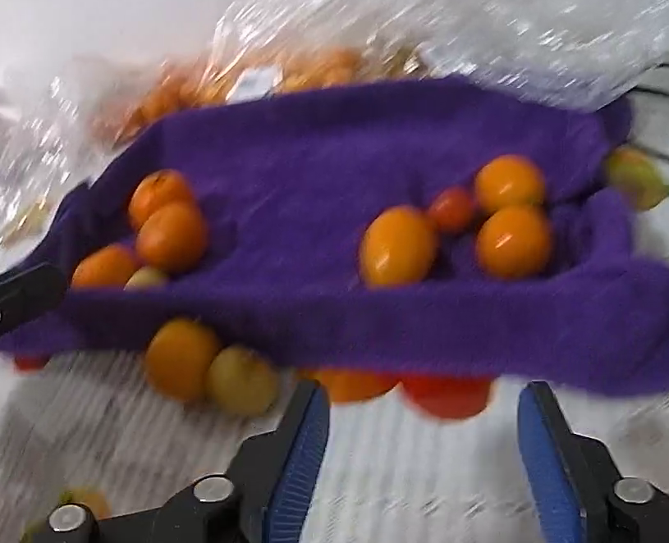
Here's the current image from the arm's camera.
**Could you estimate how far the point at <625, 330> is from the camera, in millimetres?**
That's 150 millimetres.

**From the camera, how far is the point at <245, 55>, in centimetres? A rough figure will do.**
It's 46 centimetres away.

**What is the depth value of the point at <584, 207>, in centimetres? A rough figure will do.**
It's 22 centimetres away.

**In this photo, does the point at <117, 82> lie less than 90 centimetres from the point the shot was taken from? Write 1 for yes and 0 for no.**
1

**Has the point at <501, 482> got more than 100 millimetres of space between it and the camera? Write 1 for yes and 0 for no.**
1

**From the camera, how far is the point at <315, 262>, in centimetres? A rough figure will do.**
About 26 centimetres from the camera.

